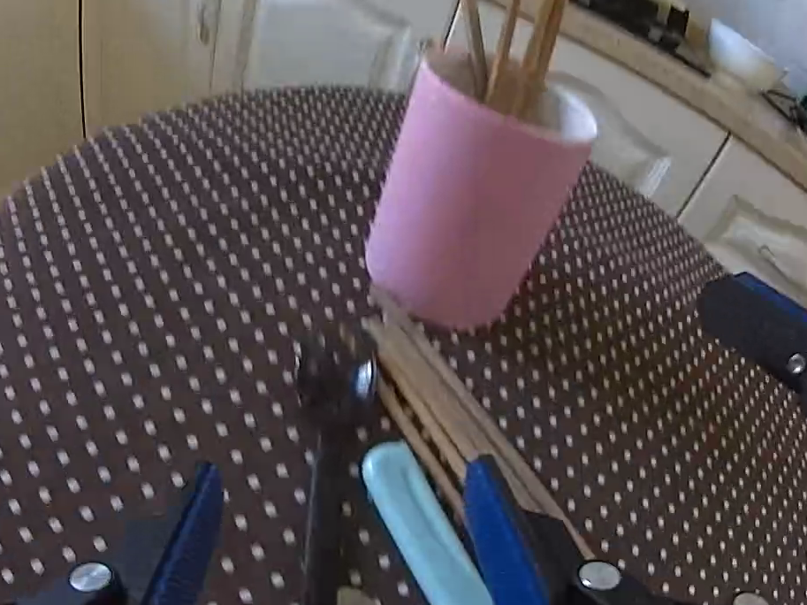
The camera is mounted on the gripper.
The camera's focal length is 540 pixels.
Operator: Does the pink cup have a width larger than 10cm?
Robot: Nope.
